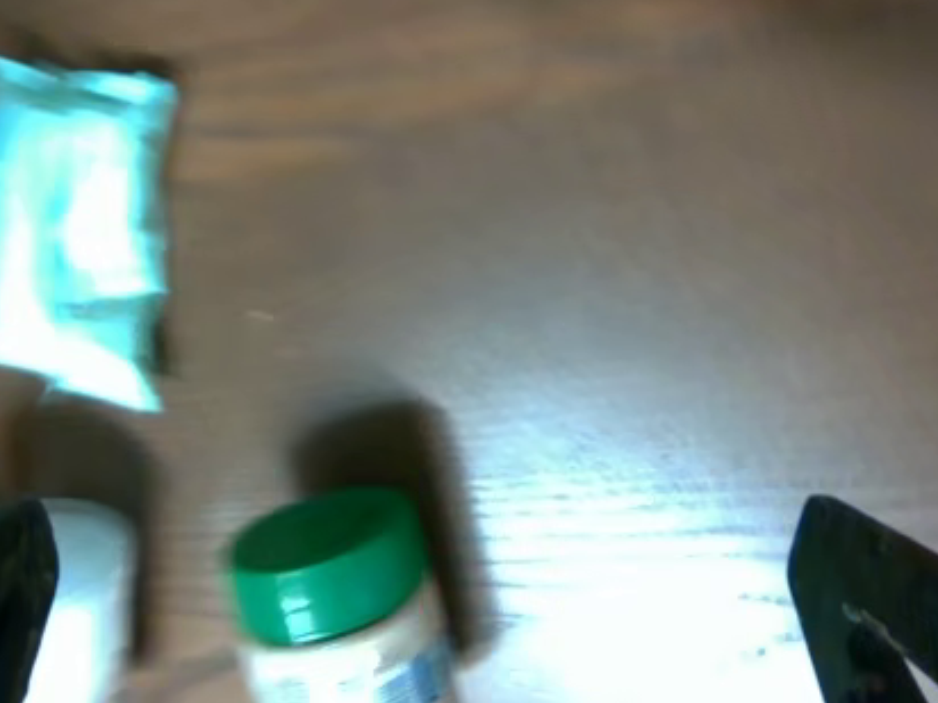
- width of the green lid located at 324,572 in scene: 6 cm.
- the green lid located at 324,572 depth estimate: 22 cm.
